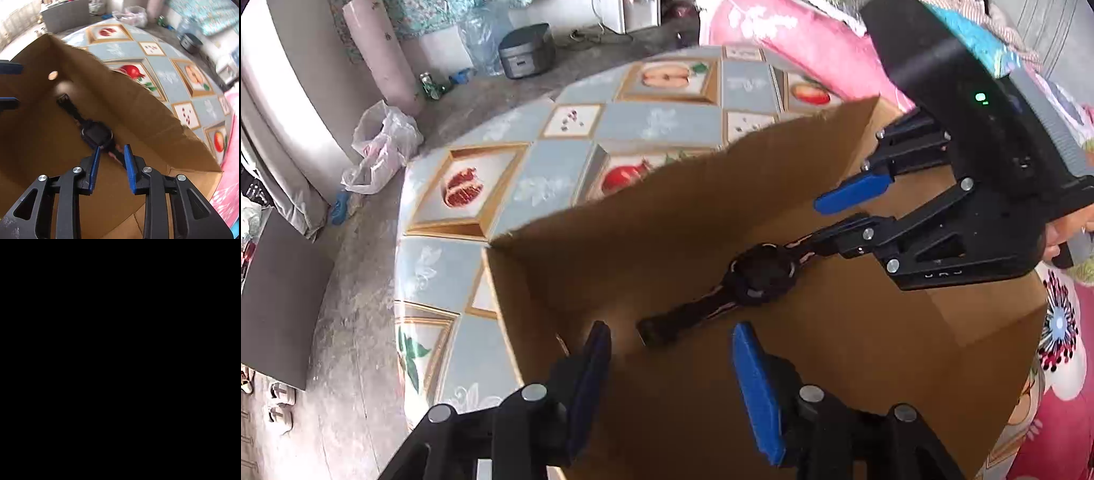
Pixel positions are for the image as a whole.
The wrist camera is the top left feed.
- Estimate the true distance between pixel column 122, row 188 and pixel column 24, row 99. Tell me briefly.
- Looks like 19.6 centimetres.
- Estimate the true distance between pixel column 159, row 68 and pixel column 151, row 161. Tell me briefly.
- Looks like 16.7 centimetres.
- Estimate the true distance between pixel column 35, row 85 and pixel column 191, row 39. Tell me briefly.
- Looks like 149.6 centimetres.
- is the camera less than 8 centimetres away from pixel column 151, row 161
True or false?
- false
- what depth is pixel column 24, row 99 at
Tell me briefly.
- Close to 13.2 centimetres.
- I want to know how far pixel column 122, row 188 is from the camera. Tell me briefly.
- I'd estimate 12.2 centimetres.
